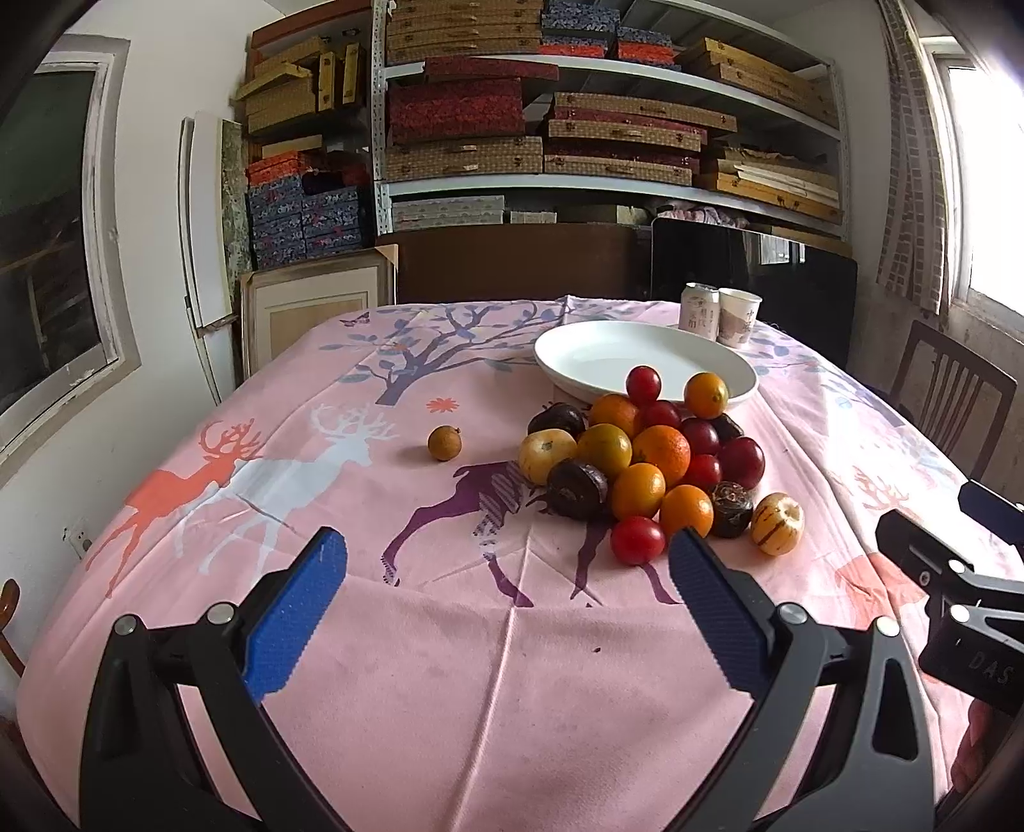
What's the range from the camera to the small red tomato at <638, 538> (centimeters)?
20.5 cm
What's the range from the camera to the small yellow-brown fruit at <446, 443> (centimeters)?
30.1 cm
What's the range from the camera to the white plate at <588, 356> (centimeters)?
47.3 cm
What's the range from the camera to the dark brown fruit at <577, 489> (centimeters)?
23.6 cm
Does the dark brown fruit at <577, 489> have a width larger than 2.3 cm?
yes
